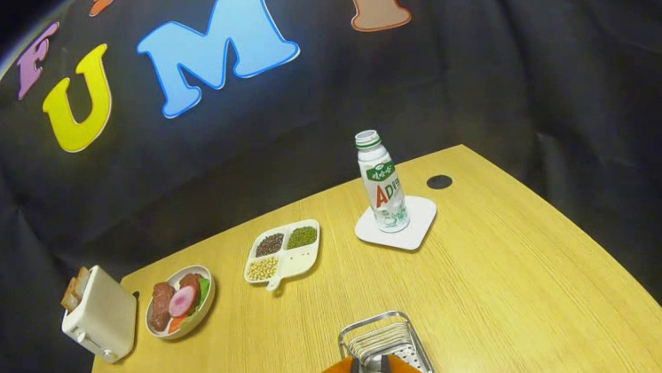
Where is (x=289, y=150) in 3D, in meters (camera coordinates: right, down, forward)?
(-0.104, -0.105, 0.723)

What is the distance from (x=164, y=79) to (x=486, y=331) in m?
0.873

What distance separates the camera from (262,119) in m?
0.688

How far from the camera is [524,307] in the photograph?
268mm

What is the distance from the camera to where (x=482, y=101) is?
66.3 centimetres

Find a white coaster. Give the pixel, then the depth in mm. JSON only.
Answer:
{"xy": [417, 226], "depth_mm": 483}

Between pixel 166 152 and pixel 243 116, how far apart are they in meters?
0.233

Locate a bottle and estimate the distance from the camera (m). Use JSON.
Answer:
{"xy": [382, 182], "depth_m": 0.460}

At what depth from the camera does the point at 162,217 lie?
0.747 m

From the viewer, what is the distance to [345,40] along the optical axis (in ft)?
2.061

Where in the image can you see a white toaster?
(100,314)

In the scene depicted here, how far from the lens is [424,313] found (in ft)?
1.067

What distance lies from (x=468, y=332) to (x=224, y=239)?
0.647m

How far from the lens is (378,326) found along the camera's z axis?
0.336m

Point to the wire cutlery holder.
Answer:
[386, 349]

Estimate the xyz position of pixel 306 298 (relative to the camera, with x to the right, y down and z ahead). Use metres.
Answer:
(-0.043, 0.203, 0.433)

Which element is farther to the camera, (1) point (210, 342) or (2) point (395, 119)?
(2) point (395, 119)

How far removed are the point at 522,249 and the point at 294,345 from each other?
1.233ft

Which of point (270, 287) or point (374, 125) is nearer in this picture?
point (270, 287)

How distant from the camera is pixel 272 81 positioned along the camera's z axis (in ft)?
2.148

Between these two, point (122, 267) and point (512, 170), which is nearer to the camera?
point (512, 170)
